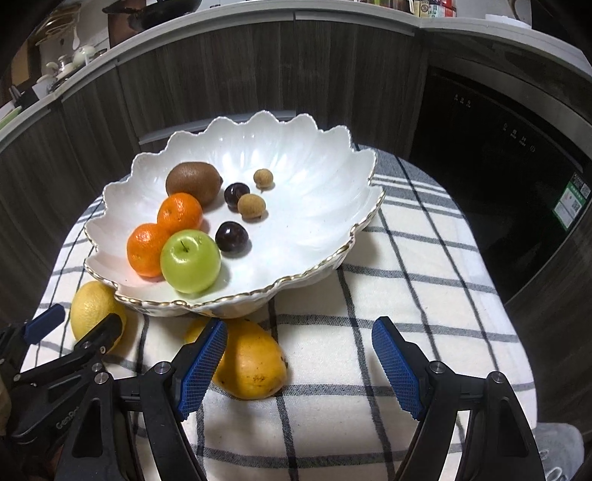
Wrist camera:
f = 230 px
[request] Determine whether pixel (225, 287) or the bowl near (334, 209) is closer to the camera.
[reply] pixel (225, 287)
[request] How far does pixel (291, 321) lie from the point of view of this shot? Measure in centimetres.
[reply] 16.8
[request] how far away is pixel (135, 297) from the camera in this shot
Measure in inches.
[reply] 4.9
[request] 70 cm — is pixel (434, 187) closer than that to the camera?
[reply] Yes.
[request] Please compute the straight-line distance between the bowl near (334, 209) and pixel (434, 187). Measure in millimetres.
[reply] 180
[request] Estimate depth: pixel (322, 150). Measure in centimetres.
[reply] 25.5
